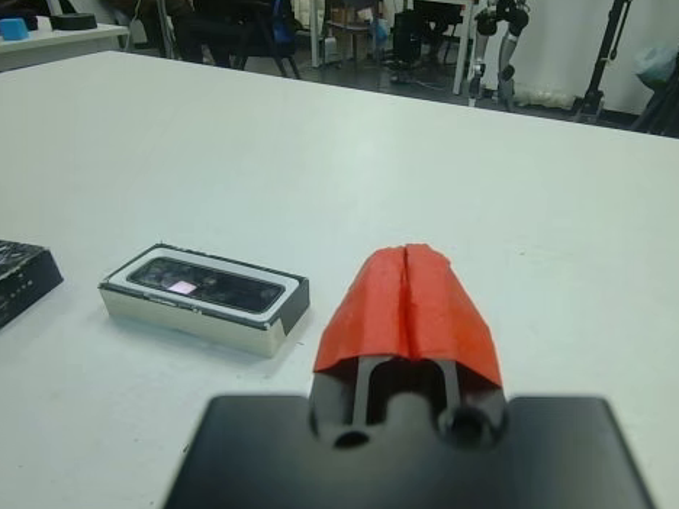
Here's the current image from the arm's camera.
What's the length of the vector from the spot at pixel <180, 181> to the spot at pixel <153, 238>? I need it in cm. Approximately 10.2 centimetres.
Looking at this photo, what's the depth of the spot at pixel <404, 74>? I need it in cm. Approximately 376.0 centimetres.
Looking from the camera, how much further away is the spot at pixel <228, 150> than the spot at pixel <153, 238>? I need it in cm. Approximately 15.7 centimetres.
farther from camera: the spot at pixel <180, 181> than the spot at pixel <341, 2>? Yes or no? No.
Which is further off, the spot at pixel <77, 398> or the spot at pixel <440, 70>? The spot at pixel <440, 70>.
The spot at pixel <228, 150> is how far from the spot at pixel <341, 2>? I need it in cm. Approximately 378.8 centimetres.
